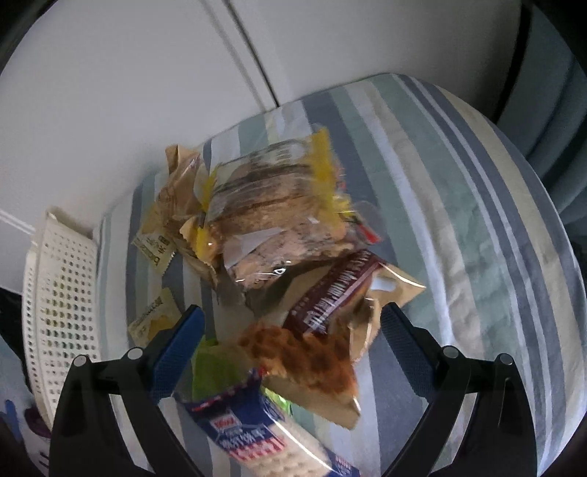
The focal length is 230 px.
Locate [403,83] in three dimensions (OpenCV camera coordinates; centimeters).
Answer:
(11.9, -16.7, 17.5)

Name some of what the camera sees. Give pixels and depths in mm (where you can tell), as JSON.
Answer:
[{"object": "brown bar packet", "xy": [330, 294], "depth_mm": 98}, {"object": "clear bread bag", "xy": [279, 209]}, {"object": "blue cracker packet", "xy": [257, 437]}, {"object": "waffle packet", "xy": [305, 356]}]

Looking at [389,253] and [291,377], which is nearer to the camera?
[291,377]

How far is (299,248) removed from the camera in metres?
0.10

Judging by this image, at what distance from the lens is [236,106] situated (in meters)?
0.20

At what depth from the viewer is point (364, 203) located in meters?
0.15

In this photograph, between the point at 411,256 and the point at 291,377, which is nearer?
the point at 291,377

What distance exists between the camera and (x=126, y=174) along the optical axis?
0.21 metres

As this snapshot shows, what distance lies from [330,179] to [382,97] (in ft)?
0.54

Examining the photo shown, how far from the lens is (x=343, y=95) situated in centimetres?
18.8

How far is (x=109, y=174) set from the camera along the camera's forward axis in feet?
0.65

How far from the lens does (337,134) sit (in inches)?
6.81

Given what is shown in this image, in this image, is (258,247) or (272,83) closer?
(258,247)

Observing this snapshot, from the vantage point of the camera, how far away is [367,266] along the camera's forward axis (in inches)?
3.98

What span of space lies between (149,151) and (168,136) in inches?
1.20

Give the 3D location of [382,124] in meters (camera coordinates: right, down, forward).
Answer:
(0.078, -0.099, 0.164)

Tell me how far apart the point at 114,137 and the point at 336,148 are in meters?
0.23

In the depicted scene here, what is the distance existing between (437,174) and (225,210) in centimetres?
14.8
